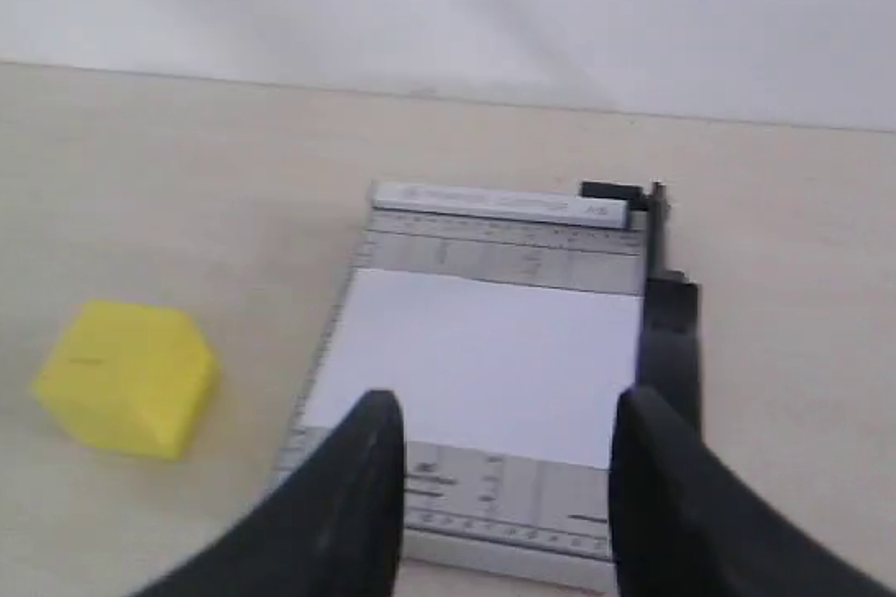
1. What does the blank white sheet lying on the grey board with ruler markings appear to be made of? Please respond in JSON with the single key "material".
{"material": "paper"}
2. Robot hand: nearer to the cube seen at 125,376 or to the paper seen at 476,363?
the paper
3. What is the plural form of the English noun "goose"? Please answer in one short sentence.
The plural form of "goose" is "geese".
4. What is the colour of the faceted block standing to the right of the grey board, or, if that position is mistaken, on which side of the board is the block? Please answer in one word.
Left
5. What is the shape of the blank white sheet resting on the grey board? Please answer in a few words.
A flat rectangle
